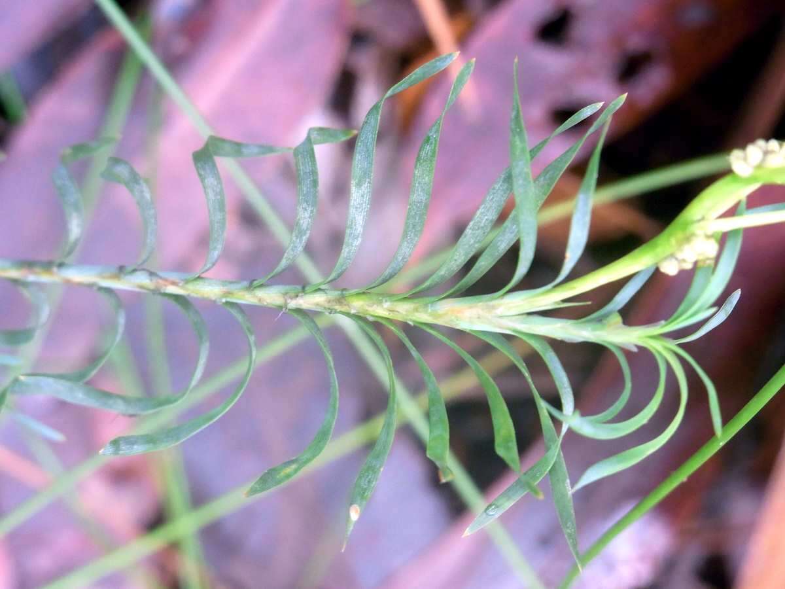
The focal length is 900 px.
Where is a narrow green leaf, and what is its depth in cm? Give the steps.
Location: (523, 190)
Opposite edges: (515, 58), (518, 282)
Size in the image = √((518 − 515)² + (282 − 58)²) = 224 px
Real size ≈ 2.8 cm
Depth = focal length × real size ÷ size in the image = 900 × 2.8 ÷ 224 = 11.2 cm
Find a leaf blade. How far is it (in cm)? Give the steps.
Location: (322, 430)
Opposite edges: (282, 483), (321, 330)
Size in the image = √((321 − 282)² + (483 − 330)²) = 158 px
Real size ≈ 2.3 cm
Depth = focal length × real size ÷ size in the image = 900 × 2.3 ÷ 158 = 13.1 cm
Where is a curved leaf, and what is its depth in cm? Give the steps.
Location: (366, 166)
Opposite edges: (313, 289), (430, 60)
Size in the image = √((430 − 313)² + (289 − 60)²) = 257 px
Real size ≈ 3.7 cm
Depth = focal length × real size ÷ size in the image = 900 × 3.7 ÷ 257 = 13.0 cm
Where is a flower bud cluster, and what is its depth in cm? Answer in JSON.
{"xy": [691, 254], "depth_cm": 10.6}
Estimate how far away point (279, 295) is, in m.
0.13
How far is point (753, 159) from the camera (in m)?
0.10
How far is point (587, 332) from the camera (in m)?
0.12
